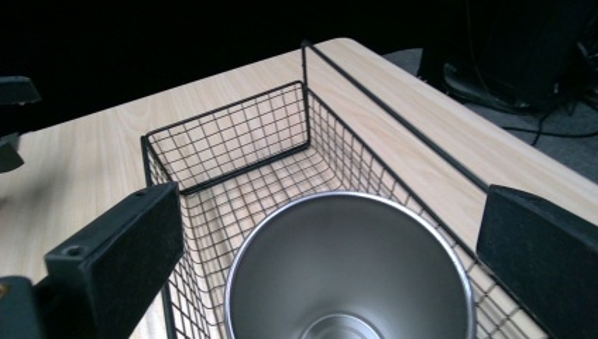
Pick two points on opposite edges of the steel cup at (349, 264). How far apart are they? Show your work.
Real span ≈ 8.3 cm
Edges: (233, 264), (460, 264)
Apparent span = 460 - 233 = 227 px
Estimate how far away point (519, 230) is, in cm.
7.5
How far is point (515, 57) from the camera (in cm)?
120.5
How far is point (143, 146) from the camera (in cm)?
23.0
